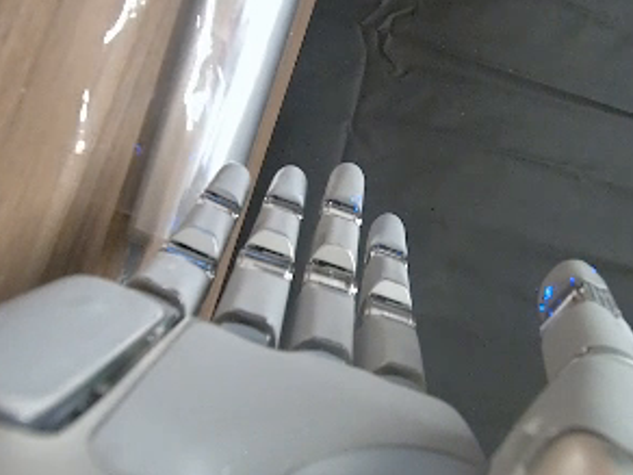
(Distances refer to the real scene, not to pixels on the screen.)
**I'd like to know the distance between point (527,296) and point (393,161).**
Around 0.215 m

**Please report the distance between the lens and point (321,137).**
Around 0.573 m

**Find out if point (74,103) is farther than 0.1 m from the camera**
Yes

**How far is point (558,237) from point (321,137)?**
Around 0.302 m

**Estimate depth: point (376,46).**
Around 0.585 m

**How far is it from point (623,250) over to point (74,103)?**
Around 0.586 m

